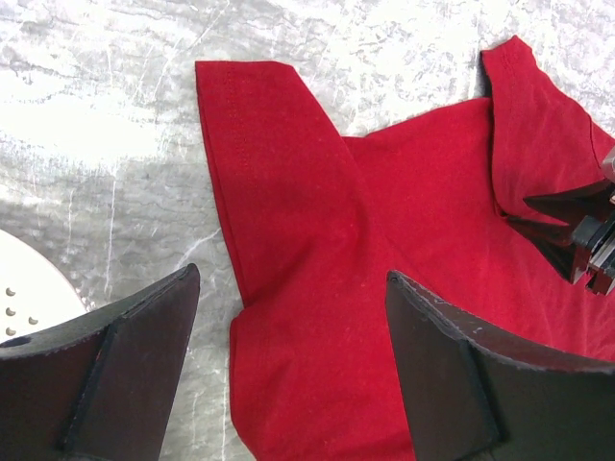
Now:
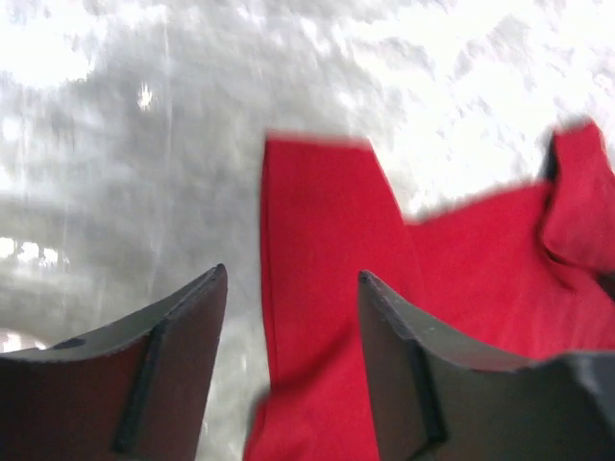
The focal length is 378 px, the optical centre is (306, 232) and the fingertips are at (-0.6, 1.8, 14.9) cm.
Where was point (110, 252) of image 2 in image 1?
[72, 175]
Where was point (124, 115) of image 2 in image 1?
[68, 57]
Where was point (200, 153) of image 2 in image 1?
[139, 84]
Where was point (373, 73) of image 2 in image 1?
[285, 10]
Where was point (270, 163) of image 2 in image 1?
[203, 89]
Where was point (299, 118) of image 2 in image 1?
[224, 51]
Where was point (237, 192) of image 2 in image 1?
[179, 117]
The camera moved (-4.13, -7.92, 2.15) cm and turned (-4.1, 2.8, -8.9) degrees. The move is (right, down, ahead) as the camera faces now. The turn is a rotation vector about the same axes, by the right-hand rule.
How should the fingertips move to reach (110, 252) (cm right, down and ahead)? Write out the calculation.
In image 1: (72, 175)
Lens distortion: small
With the camera's turn undone = (72, 175) rotated by (4.1, -2.8, 8.9) degrees = (56, 106)
Shift in y = 106 - 252 = -146 px
Pixels from centre = 106 - 232 = -126 px
Depth = (focal length × move down - pixels from centre × move ahead) / shift = (378 × (-7.92) - (-126) × 2.15) / (-146) = (-2993.76 - (-270.9)) / (-146) = -2722.86 / (-146) = 18.6 cm
Right of the camera ≈ -9.8 cm
Down from the camera ≈ 1.0 cm
Offset = (right, down, depth) - fingertips = (-9.8, 1.0, 18.6) - (-0.6, 1.8, 14.9) = (-9.2, -0.8, 3.7) cm
Between the fingers? no
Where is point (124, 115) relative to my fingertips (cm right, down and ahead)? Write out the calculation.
In image 1: (68, 57)
Lens distortion: small
With the camera's turn undone = (68, 57) rotated by (4.1, -2.8, 8.9) degrees = (66, -23)
Shift in y = -23 - 115 = -138 px
Pixels from centre = -23 - 232 = -255 px
Depth = (focal length × move down - pixels from centre × move ahead) / shift = (378 × (-7.92) - (-255) × 2.15) / (-138) = (-2993.76 - (-548.25)) / (-138) = -2445.51 / (-138) = 17.7 cm
Right of the camera = (x - centre x) × depth / focal length = (124 - 306) × 17.7 / 378 = -8.5 cm
Down from the camera = (y - centre y) × depth / focal length = (115 - 232) × 17.7 / 378 = -5.5 cm
Offset = (right, down, depth) - fingertips = (-8.5, -5.5, 17.7) - (-0.6, 1.8, 14.9) = (-7.9, -7.3, 2.8) cm
Between the fingers? no
